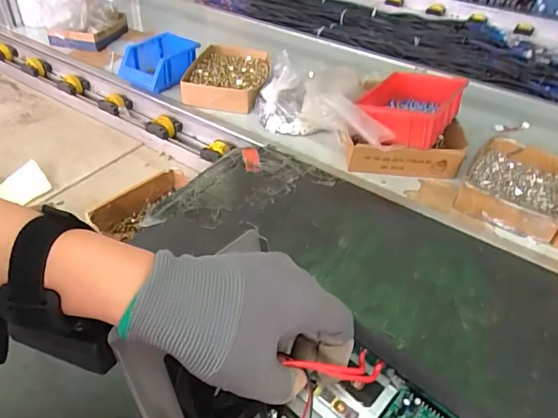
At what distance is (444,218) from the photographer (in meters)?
0.681

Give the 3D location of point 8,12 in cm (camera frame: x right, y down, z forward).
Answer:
(-69.5, -50.5, 105.9)

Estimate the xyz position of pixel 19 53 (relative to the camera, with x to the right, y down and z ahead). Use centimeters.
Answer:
(-66.3, -39.9, 105.9)

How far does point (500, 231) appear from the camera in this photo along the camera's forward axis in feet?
2.169

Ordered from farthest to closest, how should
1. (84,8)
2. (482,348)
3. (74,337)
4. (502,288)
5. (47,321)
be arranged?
1. (84,8)
2. (502,288)
3. (482,348)
4. (74,337)
5. (47,321)

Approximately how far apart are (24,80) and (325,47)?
77.3 centimetres

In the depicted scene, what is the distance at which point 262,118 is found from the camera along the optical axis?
2.761ft

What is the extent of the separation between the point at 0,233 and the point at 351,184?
54.7 cm

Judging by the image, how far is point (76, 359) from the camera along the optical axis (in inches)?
10.80

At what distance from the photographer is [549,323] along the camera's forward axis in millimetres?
525

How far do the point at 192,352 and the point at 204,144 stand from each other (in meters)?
0.657

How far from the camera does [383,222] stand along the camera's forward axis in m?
0.633

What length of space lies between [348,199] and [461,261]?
178mm

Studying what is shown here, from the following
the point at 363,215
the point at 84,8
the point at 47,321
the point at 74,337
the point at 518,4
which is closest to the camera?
the point at 47,321

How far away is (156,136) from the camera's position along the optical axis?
33.63 inches

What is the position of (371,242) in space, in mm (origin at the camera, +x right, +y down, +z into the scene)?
(124, 46, 607)

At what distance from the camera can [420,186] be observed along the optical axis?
0.730 meters

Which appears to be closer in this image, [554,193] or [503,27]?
[554,193]

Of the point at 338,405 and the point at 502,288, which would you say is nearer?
the point at 338,405

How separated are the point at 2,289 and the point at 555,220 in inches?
25.59

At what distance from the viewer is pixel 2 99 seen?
97.9 cm

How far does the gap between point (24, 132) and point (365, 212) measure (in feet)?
2.450

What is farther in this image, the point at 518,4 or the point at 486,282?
the point at 518,4
